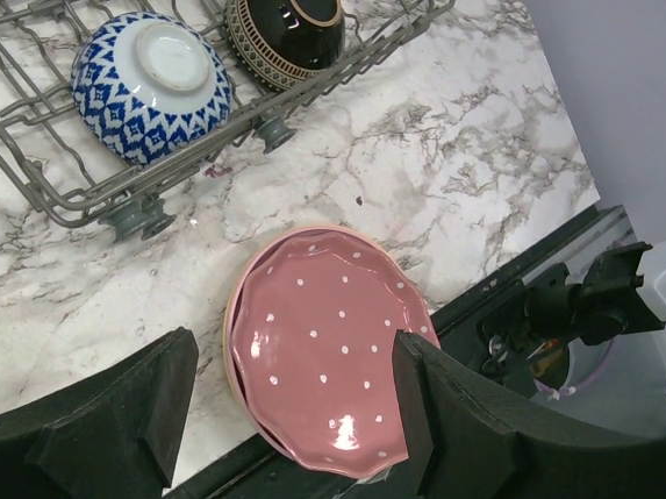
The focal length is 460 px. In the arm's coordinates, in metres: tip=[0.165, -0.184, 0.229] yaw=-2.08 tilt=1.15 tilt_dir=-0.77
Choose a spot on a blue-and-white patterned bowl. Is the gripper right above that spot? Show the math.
Blue-and-white patterned bowl: pixel (149, 80)
Where the gripper would land: (156, 363)
Error right in the image ≈ -0.031 m
Error up in the image ≈ 0.179 m
Image right, in the arm's axes = (cos(yaw), sin(yaw)) = (cos(-2.08), sin(-2.08)) = (-0.487, -0.873)
Image up, in the arm's axes = (-sin(yaw), cos(yaw)) = (0.873, -0.487)
Move = error right * image right + error up * image up = -0.031 * (-0.487, -0.873) + 0.179 * (0.873, -0.487) = (0.171, -0.060) m
Goal = tip + move = (0.165, -0.184) + (0.171, -0.060) = (0.336, -0.244) m
Distance to move = sqrt(0.171^2 + (-0.060)^2) = 0.181 m
Lined up (within 0.02 m)? 0.181 >= 0.02, so no
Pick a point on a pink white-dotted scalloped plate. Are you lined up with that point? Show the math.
Pink white-dotted scalloped plate: pixel (324, 305)
Where the gripper would land: (156, 363)
Error right in the image ≈ 0.129 m
Error up in the image ≈ 0.050 m
Image right, in the arm's axes = (cos(yaw), sin(yaw)) = (cos(-2.08), sin(-2.08)) = (-0.487, -0.873)
Image up, in the arm's axes = (-sin(yaw), cos(yaw)) = (0.873, -0.487)
Move = error right * image right + error up * image up = 0.129 * (-0.487, -0.873) + 0.050 * (0.873, -0.487) = (-0.019, -0.137) m
Goal = tip + move = (0.165, -0.184) + (-0.019, -0.137) = (0.146, -0.321) m
Distance to move = sqrt((-0.019)^2 + (-0.137)^2) = 0.138 m
Lined up (within 0.02 m)? 0.138 >= 0.02, so no
